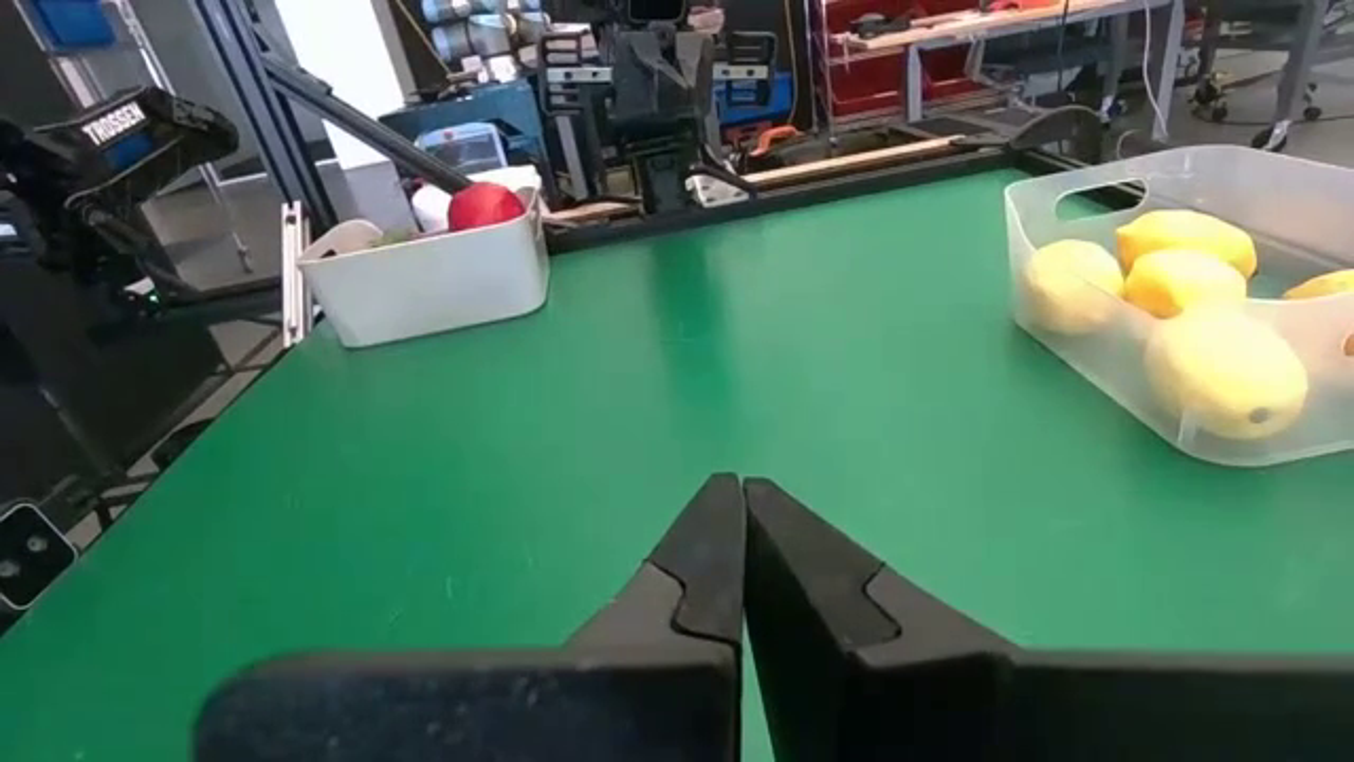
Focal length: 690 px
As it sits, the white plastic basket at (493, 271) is seven centimetres tall.
